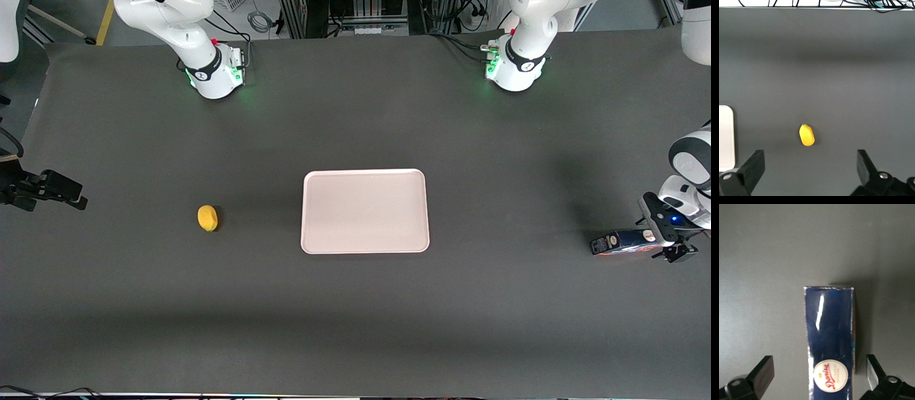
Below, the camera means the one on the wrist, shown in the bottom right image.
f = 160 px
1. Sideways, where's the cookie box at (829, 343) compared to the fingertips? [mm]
That's 12mm to the right.
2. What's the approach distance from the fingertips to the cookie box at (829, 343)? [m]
About 0.009m along the axis.
